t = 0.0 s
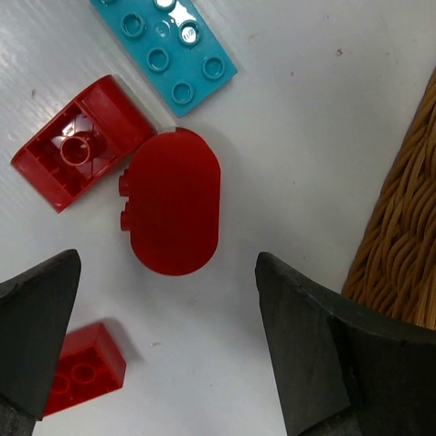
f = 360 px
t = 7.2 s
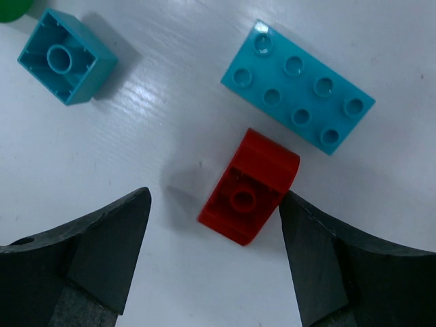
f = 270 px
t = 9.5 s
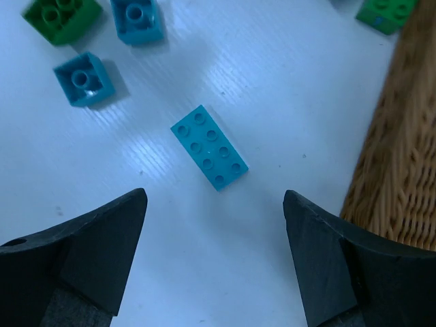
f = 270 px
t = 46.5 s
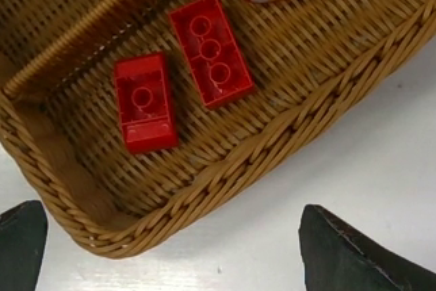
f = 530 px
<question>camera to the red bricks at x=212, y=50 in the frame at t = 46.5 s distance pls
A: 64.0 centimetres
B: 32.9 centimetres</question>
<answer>B</answer>
